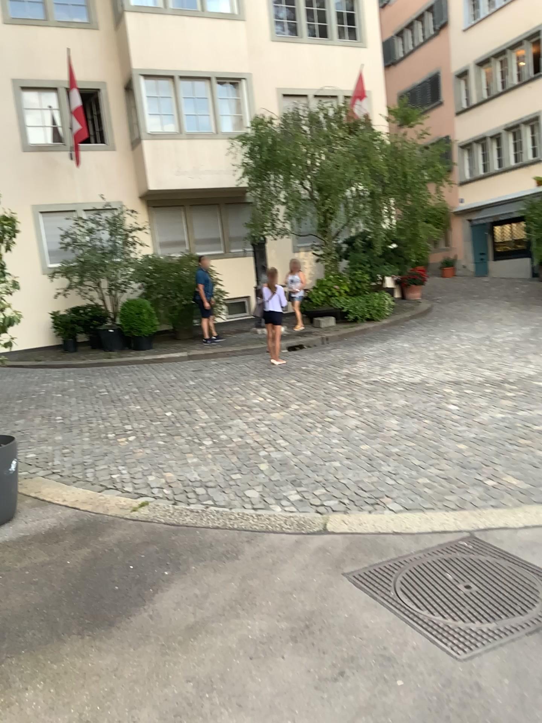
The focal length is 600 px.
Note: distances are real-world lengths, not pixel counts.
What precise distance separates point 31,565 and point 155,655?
1.28m

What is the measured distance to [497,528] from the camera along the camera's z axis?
136 inches

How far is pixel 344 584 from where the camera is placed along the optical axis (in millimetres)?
2893

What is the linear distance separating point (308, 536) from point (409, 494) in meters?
0.93

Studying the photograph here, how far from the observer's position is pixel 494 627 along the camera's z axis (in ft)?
8.03

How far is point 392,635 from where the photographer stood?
243cm

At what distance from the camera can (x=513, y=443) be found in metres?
4.84

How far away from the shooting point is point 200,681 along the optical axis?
87.5 inches

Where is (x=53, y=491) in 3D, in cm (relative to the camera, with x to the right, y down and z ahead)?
(-165, 100, 453)

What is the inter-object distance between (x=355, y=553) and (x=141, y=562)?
1.17 m

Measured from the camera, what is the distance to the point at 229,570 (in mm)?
3123

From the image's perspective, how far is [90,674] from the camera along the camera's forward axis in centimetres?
231

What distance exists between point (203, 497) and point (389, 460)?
151cm

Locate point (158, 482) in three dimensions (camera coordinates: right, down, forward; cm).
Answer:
(-87, 95, 460)

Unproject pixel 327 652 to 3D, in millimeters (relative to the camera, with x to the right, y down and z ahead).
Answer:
(215, 1138, 2334)

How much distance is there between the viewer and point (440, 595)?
2717mm
